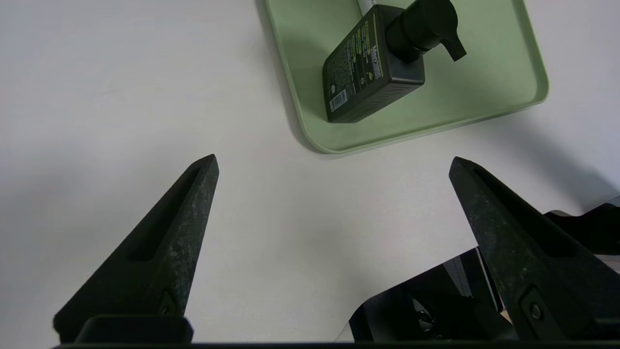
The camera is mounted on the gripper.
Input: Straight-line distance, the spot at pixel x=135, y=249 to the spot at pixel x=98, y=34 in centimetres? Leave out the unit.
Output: 24.9
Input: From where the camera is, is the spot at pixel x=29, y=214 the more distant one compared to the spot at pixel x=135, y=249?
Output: yes
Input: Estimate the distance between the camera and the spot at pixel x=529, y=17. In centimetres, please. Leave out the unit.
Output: 45.8
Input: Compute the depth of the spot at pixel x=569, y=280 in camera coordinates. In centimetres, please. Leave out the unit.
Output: 7.1
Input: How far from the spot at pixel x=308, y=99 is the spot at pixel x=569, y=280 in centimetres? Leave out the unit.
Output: 26.0
